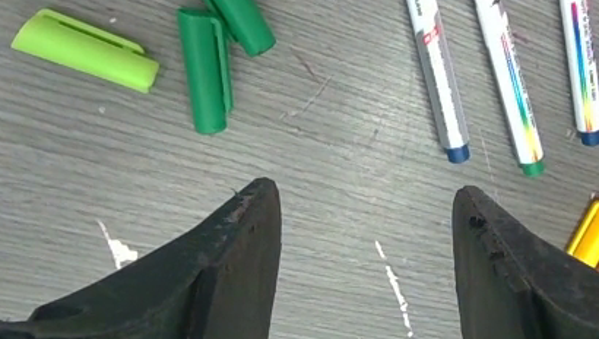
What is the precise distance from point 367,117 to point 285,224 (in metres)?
0.051

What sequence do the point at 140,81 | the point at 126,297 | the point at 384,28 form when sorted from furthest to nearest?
the point at 384,28 → the point at 140,81 → the point at 126,297

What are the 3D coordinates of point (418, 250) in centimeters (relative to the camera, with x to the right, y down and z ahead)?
(5.0, 3.4, 26.2)

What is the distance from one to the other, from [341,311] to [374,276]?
0.020 meters

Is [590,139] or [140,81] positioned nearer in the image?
[140,81]

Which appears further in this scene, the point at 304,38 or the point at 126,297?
the point at 304,38

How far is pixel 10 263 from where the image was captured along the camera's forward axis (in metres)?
0.231

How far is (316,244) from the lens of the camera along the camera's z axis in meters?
0.252

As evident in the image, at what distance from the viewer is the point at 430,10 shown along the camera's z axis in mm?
217

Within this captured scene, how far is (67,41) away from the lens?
198 mm

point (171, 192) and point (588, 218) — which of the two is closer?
point (171, 192)

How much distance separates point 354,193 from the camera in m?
0.247

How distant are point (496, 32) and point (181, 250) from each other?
0.539 ft

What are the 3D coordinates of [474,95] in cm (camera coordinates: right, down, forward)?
(6.9, -2.9, 24.2)

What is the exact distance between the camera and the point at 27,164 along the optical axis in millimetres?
220

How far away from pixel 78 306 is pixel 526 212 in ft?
0.727

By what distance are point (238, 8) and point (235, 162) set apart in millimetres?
58

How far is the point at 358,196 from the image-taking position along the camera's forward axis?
0.813ft

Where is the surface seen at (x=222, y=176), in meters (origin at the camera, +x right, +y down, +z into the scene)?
(-0.027, 0.002, 0.234)

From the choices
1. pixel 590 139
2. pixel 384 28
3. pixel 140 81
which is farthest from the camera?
pixel 590 139

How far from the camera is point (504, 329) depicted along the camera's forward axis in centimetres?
8.5

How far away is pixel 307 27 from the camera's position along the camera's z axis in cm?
22.1

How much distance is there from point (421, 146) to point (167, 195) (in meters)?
0.097
